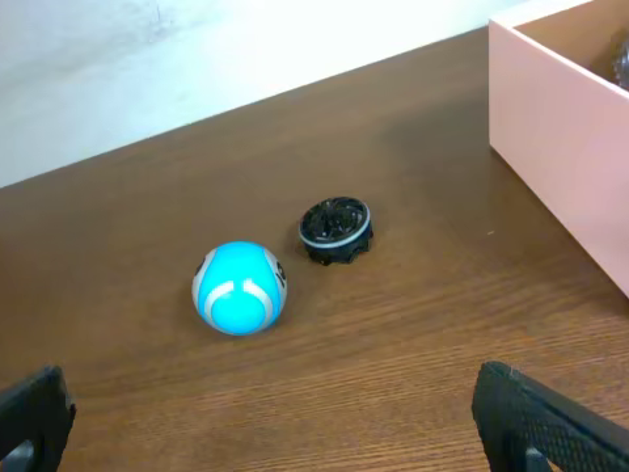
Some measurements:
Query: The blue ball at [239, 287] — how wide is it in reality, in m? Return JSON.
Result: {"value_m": 0.058}
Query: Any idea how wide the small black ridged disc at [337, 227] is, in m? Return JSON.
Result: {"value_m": 0.052}
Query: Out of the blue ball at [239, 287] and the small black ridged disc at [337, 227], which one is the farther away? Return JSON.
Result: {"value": "small black ridged disc"}
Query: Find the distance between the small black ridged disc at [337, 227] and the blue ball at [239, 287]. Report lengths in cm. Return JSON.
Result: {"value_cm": 9.2}
